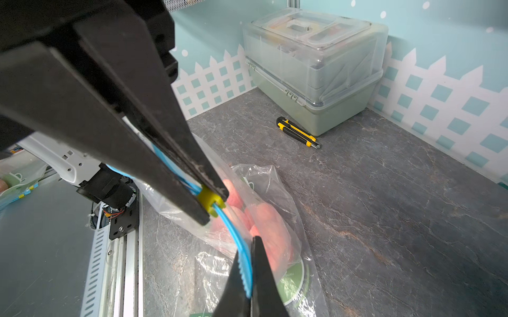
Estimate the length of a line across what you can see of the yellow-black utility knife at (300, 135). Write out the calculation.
Physical size ≈ 15.4 cm
Edge pixels: (276, 120), (320, 147)
Apparent size = sqrt((320 - 276)^2 + (147 - 120)^2) = 52 px
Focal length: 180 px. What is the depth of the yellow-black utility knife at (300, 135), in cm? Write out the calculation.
Distance from the camera = focal length * physical size / apparent size = 180 * 15.4 / 52 = 53.3 cm
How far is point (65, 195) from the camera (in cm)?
57.4
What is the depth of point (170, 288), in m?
0.350
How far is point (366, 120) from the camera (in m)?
0.512
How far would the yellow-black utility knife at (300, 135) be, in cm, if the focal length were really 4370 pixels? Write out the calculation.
Distance from the camera = focal length * physical size / apparent size = 4370 * 15.4 / 52 = 1294.2 cm
